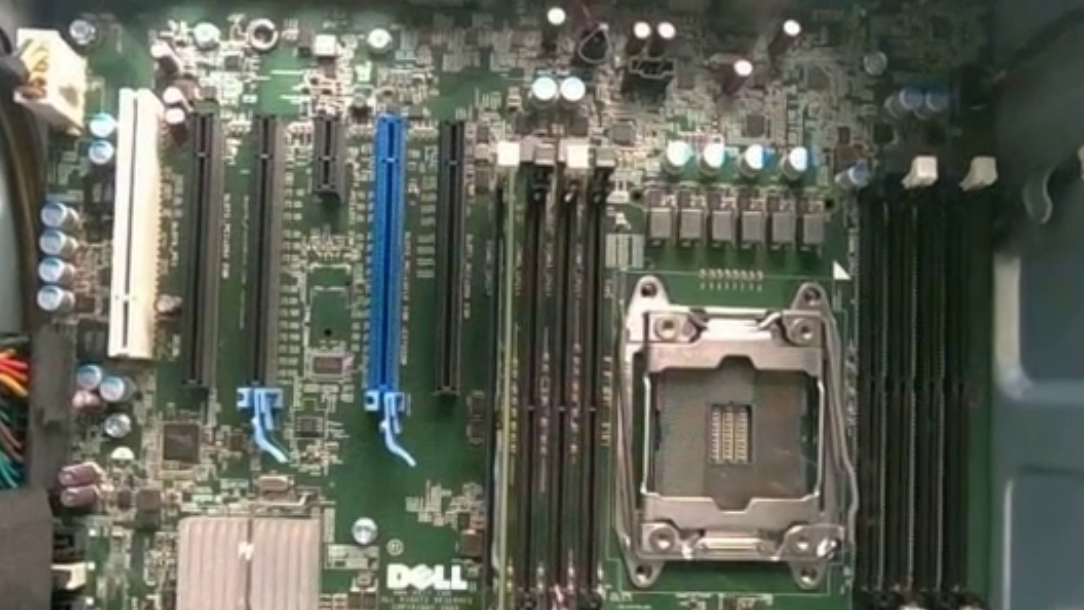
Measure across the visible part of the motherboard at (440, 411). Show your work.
True size ≈ 30.5 cm
Endpoints: (76, 411), (982, 411)
Apparent size = 982 − 76 = 906 px
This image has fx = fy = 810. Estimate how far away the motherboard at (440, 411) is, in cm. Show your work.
Depth = focal length × true size / apparent size = 810 × 30.5 / 906 = 27.3 cm
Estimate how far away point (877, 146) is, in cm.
27.8
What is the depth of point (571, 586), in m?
0.27
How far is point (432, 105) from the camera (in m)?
0.27
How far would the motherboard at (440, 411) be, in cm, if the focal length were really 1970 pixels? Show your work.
Depth = focal length × true size / apparent size = 1970 × 30.5 / 906 = 66.3 cm
